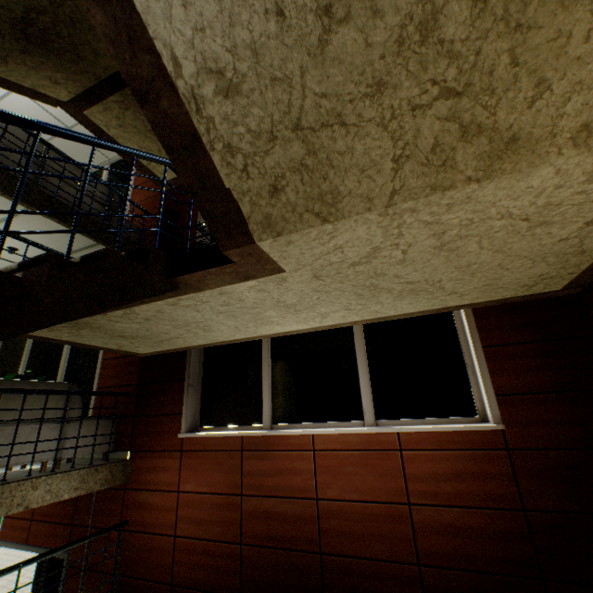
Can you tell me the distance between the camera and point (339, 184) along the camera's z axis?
1.54 metres

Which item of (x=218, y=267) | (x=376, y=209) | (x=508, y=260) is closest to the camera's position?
(x=376, y=209)

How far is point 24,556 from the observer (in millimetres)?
11195

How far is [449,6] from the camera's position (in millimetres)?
1087

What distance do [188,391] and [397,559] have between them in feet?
10.8

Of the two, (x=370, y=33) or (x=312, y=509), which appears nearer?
(x=370, y=33)

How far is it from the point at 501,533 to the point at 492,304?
86.2 inches

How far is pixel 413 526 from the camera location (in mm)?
2986

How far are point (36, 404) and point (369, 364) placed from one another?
4301 mm

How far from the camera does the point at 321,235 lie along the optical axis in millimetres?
1798

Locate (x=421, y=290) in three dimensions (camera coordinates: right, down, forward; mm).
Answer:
(1164, -56, 2770)

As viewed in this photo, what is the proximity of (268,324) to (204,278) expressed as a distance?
1461 millimetres

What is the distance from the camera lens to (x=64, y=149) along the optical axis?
7250 mm

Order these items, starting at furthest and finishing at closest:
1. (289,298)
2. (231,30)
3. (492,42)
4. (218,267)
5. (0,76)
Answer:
(0,76) → (289,298) → (218,267) → (231,30) → (492,42)

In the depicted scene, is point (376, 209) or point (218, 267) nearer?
point (376, 209)

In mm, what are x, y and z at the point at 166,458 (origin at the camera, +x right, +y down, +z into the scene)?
(-1888, 2345, 4301)

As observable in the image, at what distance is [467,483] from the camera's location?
2.93 metres

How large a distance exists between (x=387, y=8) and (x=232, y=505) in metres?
4.69

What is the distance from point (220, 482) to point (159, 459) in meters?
1.09

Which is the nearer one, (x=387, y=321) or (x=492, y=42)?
(x=492, y=42)

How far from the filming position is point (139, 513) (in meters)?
4.19

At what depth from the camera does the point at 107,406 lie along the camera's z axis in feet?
16.5

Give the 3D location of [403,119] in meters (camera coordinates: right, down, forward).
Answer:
(0.48, -0.79, 1.33)
